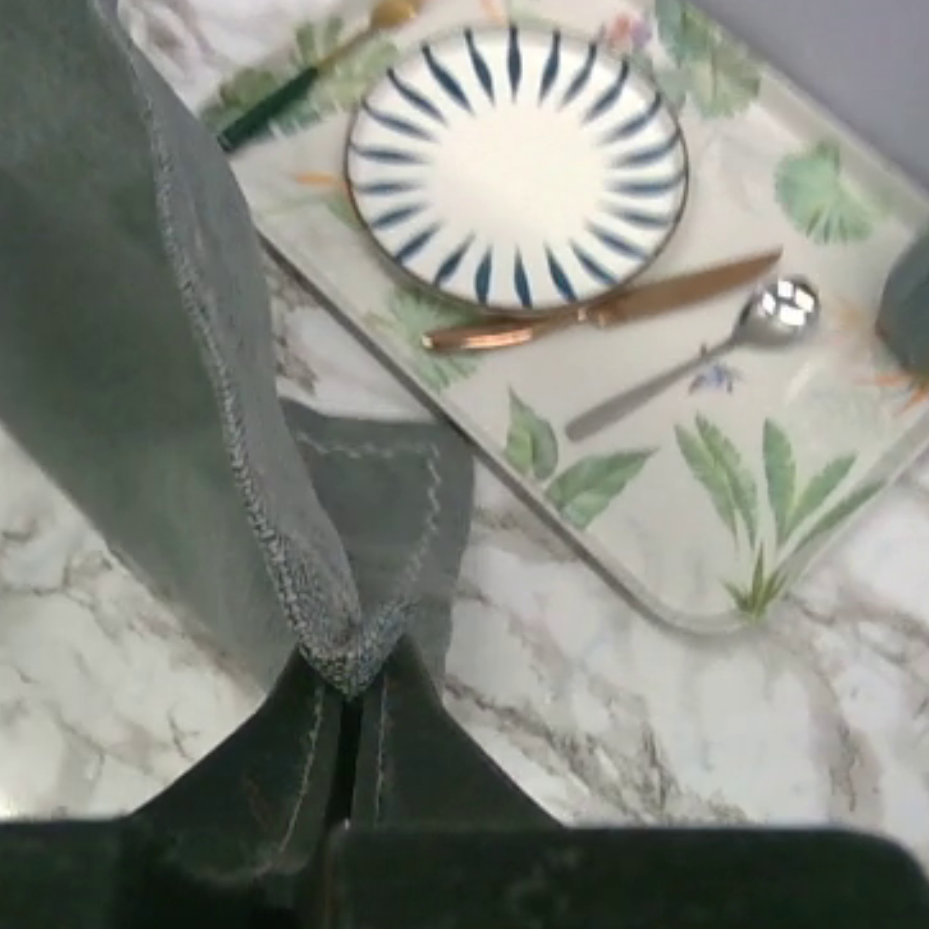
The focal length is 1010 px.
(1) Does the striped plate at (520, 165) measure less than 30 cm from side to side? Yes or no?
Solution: Yes.
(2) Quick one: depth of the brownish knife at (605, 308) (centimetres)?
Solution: ~57.7 cm.
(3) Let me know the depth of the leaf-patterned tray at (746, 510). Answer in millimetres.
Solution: ~549 mm.
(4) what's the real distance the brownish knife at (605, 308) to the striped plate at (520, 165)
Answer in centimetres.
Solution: ~10.5 cm.
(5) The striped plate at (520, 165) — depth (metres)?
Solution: ~0.602 m.
